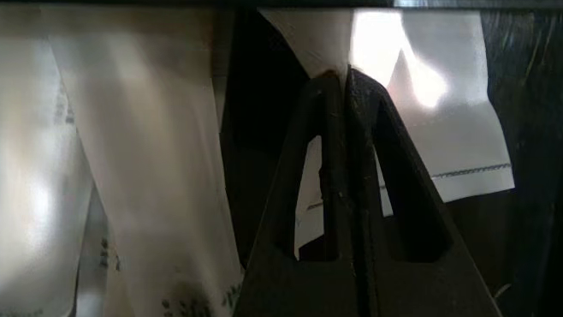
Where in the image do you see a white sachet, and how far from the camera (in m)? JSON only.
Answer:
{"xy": [450, 139], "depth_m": 0.151}

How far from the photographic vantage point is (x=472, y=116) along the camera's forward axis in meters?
0.15

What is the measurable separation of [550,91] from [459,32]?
3.3 cm

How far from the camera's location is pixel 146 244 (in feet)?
0.49

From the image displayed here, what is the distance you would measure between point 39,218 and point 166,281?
0.04 meters

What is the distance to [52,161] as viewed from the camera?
0.15 meters

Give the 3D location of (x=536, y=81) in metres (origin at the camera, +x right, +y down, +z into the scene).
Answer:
(0.070, -0.021, 0.150)

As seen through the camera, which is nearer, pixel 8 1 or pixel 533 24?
pixel 8 1

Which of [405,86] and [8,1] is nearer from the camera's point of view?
[8,1]

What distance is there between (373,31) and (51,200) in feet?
0.31

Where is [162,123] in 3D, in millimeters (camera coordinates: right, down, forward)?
(-30, -9, 140)

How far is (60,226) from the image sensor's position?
0.15 m

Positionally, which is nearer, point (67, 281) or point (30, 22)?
point (30, 22)

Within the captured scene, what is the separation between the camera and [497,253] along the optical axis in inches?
6.72

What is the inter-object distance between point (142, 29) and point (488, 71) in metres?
0.09

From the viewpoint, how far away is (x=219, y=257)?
151 mm

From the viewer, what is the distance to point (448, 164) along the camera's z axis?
155 millimetres

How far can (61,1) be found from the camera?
100 mm
